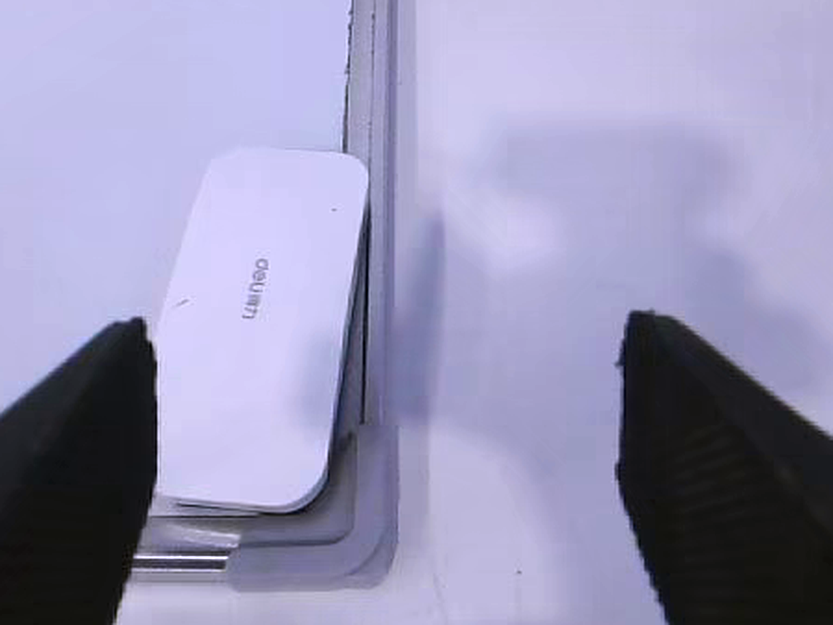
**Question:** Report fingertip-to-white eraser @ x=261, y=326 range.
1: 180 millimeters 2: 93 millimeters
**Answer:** 1

